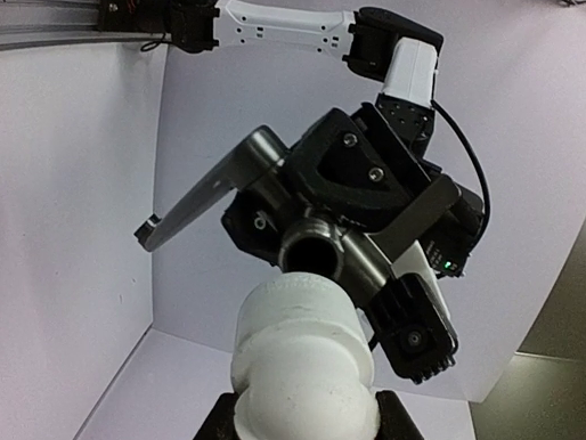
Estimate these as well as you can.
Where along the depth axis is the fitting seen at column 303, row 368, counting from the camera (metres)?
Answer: 0.077 metres
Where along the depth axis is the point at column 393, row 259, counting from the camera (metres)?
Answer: 0.171 metres
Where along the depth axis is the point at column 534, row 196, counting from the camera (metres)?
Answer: 0.725 metres
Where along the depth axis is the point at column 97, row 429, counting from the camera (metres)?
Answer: 0.707 metres
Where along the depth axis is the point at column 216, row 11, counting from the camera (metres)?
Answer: 0.479 metres
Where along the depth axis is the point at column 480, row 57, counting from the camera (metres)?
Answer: 0.642 metres
